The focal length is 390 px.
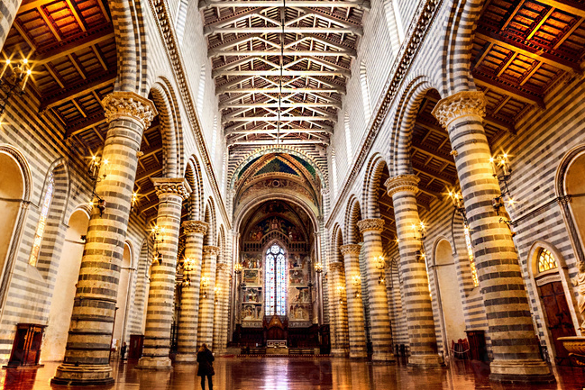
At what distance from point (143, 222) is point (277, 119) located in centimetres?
1080

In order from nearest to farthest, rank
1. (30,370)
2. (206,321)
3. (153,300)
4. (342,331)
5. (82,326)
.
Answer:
1. (82,326)
2. (30,370)
3. (153,300)
4. (206,321)
5. (342,331)

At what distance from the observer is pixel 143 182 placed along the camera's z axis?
19.7 meters

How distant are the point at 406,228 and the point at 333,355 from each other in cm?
1378

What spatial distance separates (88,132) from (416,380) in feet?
46.8

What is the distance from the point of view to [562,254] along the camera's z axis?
12.9 m

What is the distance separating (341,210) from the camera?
79.0 ft

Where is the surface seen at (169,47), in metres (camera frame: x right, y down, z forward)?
(-4.07, -4.83, 12.56)

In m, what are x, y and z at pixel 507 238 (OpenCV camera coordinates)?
(4.89, 1.00, 9.33)

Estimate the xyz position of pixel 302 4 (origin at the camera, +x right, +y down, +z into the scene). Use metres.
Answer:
(0.38, -8.68, 17.91)

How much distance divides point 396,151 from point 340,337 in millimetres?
14846

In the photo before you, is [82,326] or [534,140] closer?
[82,326]

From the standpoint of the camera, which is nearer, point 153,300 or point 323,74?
point 153,300

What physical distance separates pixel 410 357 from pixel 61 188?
1446 cm

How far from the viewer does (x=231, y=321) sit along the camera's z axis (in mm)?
34435

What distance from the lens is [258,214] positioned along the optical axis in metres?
41.1

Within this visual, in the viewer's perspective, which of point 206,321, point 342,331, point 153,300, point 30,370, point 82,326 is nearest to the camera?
point 82,326

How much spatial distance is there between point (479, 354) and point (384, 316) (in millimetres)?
4521

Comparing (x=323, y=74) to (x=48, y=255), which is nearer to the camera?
(x=48, y=255)

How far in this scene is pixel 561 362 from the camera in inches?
515

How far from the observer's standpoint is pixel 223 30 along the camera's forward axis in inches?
758

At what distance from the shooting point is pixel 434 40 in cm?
1158

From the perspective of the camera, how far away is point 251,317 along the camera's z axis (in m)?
37.0
